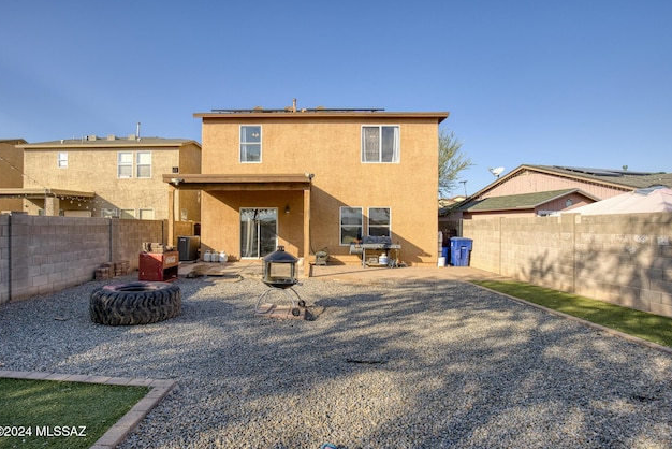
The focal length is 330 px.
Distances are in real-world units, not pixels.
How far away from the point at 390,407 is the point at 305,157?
1206 centimetres

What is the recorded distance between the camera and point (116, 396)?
10.4 ft

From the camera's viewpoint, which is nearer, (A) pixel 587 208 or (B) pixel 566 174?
(A) pixel 587 208

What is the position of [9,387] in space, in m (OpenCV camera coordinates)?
(-3.20, 1.59, 3.28)

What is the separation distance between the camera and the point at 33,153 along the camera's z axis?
63.3 ft

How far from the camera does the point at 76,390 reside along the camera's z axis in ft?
10.7

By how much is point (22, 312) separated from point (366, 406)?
6784 mm

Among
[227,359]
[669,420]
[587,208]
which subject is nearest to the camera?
[669,420]

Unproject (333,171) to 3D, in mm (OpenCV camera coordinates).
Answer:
(-116, -2240, 14067)

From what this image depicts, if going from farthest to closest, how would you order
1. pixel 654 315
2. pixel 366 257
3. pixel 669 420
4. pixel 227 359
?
pixel 366 257 > pixel 654 315 > pixel 227 359 > pixel 669 420

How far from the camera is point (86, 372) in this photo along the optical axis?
12.3 feet

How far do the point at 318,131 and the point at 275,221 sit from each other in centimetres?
423

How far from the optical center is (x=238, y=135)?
14.2 metres

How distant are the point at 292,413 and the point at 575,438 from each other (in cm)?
231

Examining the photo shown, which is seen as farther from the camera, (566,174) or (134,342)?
(566,174)

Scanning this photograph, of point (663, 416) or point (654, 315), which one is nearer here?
point (663, 416)

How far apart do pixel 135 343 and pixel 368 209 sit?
10.4m

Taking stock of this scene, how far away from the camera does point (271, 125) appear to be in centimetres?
1414

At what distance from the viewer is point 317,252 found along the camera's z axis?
13467 millimetres

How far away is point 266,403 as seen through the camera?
3133 millimetres

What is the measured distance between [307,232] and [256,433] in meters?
8.44

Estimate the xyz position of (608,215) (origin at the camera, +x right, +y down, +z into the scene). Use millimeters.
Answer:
(6176, -209, 7590)

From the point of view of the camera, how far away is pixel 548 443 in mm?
2601
